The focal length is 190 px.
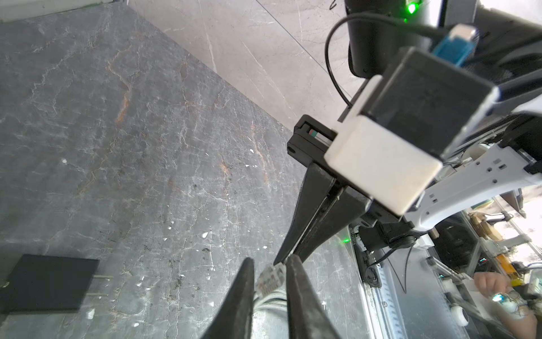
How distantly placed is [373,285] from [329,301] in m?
0.166

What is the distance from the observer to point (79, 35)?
1.009 feet

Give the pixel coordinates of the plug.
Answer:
(268, 280)

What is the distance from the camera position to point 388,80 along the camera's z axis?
0.062 m

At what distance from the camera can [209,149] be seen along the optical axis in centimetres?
35.5

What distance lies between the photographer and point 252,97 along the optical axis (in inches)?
23.88

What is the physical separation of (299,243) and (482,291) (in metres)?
1.150

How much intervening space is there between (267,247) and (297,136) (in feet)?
0.778

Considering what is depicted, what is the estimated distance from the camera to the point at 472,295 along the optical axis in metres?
0.763

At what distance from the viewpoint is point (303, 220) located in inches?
5.39

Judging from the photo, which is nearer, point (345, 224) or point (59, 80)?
point (345, 224)

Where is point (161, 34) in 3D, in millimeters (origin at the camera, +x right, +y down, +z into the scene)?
(-256, -279, 447)

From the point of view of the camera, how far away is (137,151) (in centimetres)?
26.9

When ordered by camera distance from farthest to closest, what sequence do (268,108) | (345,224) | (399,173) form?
1. (268,108)
2. (345,224)
3. (399,173)

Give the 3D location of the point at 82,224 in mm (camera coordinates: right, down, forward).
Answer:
(-193, 61, 194)

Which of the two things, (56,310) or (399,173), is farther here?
(56,310)

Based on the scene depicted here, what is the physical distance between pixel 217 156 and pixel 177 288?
0.202m

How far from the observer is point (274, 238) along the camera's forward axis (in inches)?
13.40
